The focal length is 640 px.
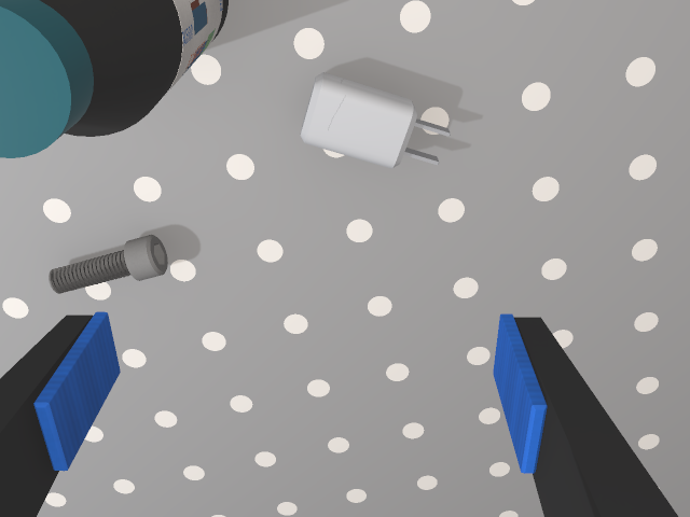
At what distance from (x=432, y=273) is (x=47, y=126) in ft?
0.670

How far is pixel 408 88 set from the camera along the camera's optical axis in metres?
0.261

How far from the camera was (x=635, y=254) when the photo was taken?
299 mm

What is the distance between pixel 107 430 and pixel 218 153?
174 millimetres

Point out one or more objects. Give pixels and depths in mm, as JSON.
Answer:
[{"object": "bolt", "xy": [113, 265], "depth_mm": 284}, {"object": "plug", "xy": [362, 122], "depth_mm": 247}, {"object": "bottle", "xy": [52, 66], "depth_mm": 122}]

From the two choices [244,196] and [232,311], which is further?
[232,311]

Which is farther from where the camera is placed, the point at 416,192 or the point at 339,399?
the point at 339,399

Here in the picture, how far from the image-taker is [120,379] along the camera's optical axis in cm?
33.4

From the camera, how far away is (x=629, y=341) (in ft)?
1.062

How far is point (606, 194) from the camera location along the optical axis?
0.931 feet

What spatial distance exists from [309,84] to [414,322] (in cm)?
12.7

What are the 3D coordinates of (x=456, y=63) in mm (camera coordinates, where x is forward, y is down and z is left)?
(255, -78, -45)

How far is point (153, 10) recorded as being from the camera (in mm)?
154

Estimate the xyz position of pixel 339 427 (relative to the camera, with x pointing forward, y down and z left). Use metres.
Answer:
(0.351, 0.092, 0.003)

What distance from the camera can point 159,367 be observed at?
1.083ft

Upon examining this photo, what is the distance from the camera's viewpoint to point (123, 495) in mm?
376

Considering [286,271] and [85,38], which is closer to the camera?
[85,38]
